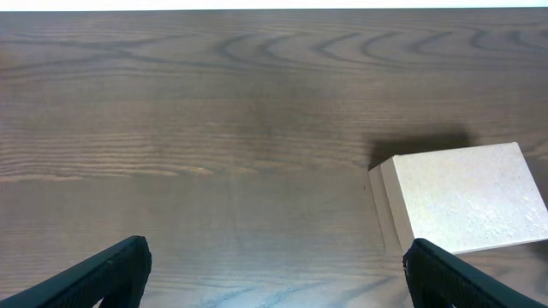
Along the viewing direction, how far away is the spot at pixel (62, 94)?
51.0 cm

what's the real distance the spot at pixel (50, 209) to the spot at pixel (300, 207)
41.0 cm

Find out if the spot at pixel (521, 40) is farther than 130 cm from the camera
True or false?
False

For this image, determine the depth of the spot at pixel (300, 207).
46.7 cm

